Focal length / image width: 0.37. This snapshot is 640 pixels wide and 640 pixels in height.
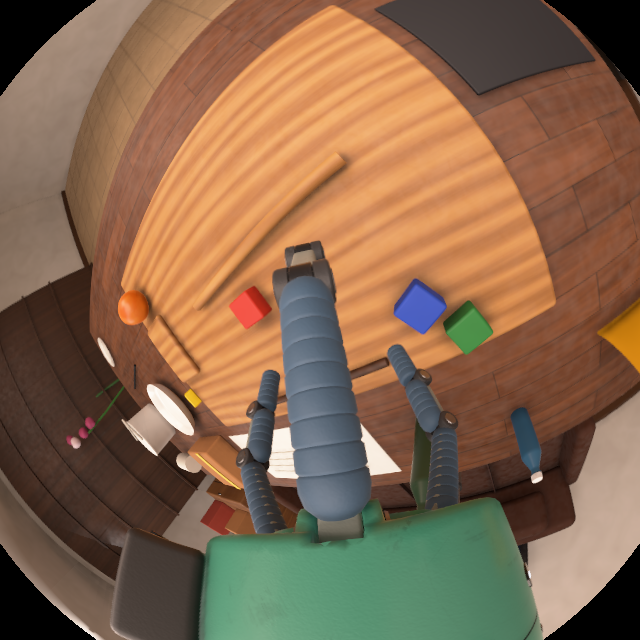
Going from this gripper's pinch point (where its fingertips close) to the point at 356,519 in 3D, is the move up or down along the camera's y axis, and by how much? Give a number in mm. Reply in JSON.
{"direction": "down", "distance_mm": 26}

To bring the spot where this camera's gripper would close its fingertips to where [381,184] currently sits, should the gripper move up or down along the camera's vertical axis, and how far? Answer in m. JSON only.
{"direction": "up", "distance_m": 0.243}

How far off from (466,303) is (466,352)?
0.300 ft

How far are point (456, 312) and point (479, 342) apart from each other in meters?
0.072

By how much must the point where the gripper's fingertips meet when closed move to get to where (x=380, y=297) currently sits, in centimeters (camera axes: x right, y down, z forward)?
(11.0, -5.6, 26.2)

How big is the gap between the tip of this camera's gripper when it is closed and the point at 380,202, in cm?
29.9

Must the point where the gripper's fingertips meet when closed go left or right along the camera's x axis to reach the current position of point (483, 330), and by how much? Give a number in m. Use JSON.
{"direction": "right", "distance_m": 0.287}

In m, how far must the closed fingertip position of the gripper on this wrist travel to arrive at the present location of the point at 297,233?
0.319

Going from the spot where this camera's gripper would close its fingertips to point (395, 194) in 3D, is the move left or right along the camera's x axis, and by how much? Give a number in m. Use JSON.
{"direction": "right", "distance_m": 0.123}

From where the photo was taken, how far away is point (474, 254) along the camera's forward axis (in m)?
0.340

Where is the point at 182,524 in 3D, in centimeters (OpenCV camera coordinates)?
(-195.6, 290.9, 202.0)

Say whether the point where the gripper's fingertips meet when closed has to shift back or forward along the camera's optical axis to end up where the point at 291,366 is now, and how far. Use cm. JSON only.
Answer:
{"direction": "back", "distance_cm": 12.3}

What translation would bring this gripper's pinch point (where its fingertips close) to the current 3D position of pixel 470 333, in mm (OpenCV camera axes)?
(264, 11, 186)

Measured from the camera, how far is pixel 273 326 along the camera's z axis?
1.818 feet

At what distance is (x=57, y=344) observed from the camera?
1.485 metres

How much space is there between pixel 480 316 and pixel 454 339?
64 millimetres

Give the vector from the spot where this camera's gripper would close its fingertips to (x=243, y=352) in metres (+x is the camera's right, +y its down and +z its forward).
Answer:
(-0.220, 0.078, 0.458)

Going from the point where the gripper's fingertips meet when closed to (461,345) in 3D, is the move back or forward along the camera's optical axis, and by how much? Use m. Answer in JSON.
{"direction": "forward", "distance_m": 0.201}

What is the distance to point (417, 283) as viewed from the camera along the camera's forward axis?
1.202 feet

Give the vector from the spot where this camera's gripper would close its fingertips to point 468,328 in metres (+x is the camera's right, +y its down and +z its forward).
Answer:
(0.258, 0.002, 0.183)
